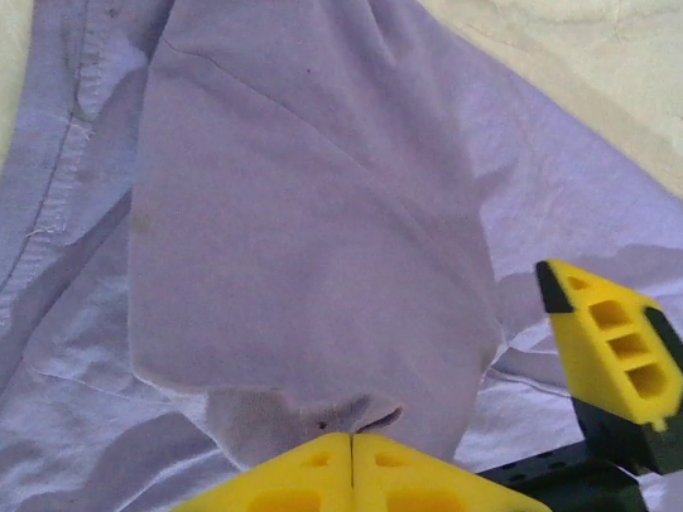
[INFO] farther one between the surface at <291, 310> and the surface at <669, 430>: the surface at <291, 310>
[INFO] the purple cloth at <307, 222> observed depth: 20.0 centimetres
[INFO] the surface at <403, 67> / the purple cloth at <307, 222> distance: 7.5 centimetres
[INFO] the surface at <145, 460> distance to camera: 21.0 centimetres
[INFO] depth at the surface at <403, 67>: 20.4 centimetres
